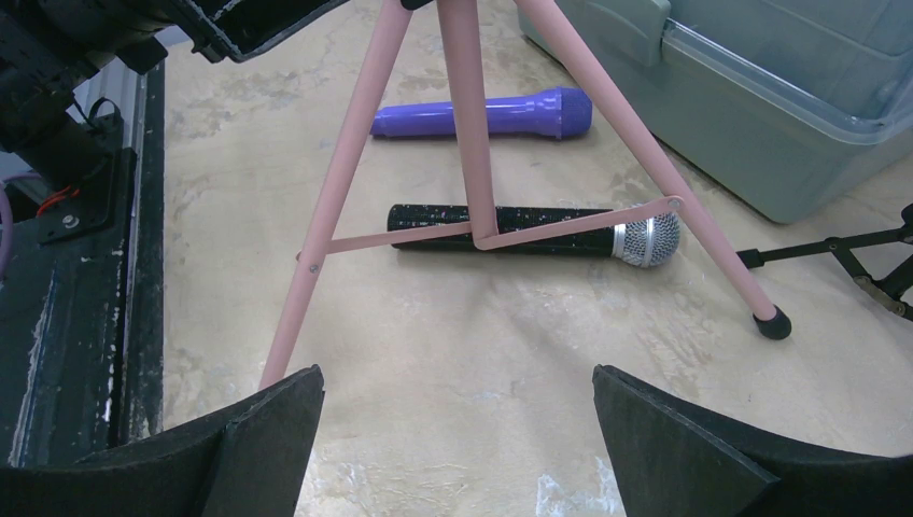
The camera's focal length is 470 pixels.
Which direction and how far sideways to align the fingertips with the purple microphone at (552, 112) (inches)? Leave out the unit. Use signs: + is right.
+3.6
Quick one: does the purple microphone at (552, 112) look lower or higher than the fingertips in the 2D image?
higher
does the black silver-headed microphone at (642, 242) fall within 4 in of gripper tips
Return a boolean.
false
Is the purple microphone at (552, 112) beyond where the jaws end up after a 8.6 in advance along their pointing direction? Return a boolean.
true
